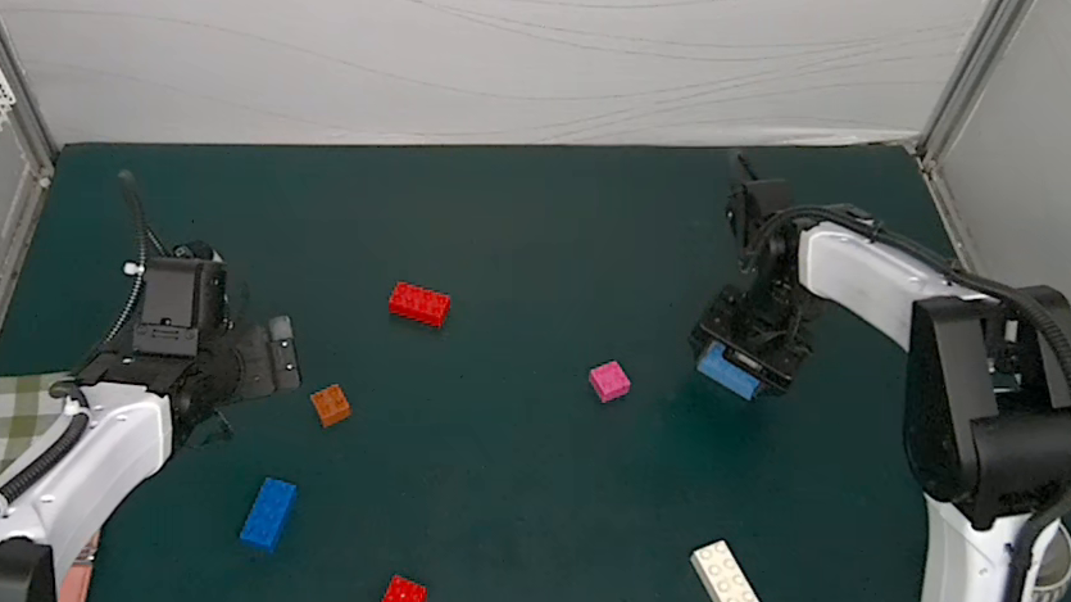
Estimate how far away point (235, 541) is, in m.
0.89
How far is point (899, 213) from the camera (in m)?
1.21
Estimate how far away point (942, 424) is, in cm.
57.5
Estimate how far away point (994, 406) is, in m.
0.57
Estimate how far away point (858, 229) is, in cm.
73.0
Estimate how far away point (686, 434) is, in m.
1.04
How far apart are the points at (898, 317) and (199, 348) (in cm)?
50.1
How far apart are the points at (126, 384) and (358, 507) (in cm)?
36.6
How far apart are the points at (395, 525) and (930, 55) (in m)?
0.87
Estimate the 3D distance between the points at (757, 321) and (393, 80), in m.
0.55
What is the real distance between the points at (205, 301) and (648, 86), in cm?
69.3
